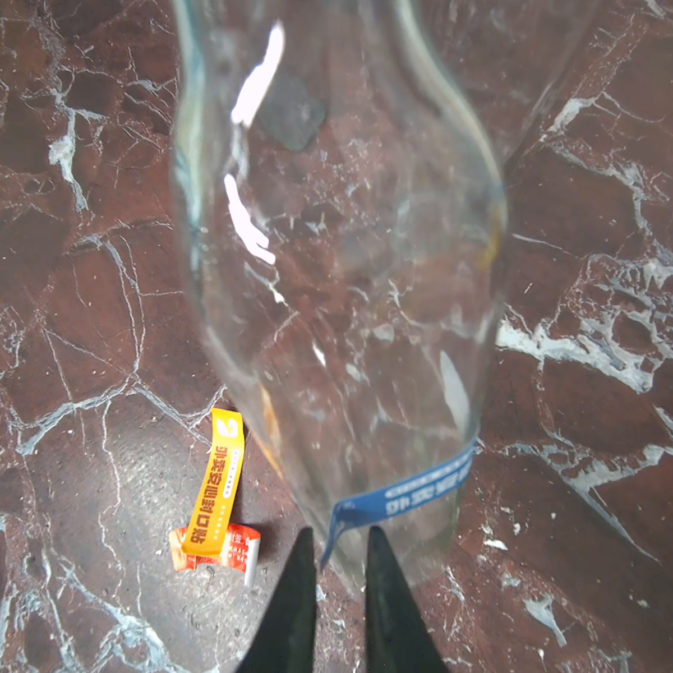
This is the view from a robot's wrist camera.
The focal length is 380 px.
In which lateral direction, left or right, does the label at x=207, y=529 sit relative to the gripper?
Pretty sure it's left.
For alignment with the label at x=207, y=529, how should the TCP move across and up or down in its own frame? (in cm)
It's 7 centimetres left and 10 centimetres down.
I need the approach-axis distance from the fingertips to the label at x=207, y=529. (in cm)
The label at x=207, y=529 is 8 centimetres ahead.
